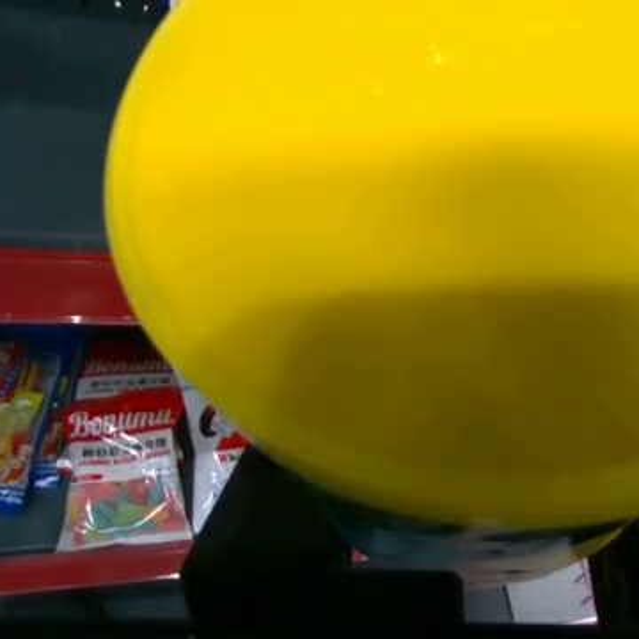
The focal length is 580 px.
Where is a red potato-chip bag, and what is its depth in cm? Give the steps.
Location: (125, 508)
Opposite edges: (115, 396), (125, 543)
Size in the image = √((125 - 115)² + (543 - 396)²) = 147 px
True size ≈ 16.4 cm
Distance = focal length · true size / size in the image = 580 · 16.4 / 147 = 64.7 cm
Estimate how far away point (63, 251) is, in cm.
30.0
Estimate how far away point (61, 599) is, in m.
0.611
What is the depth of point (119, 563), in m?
0.601
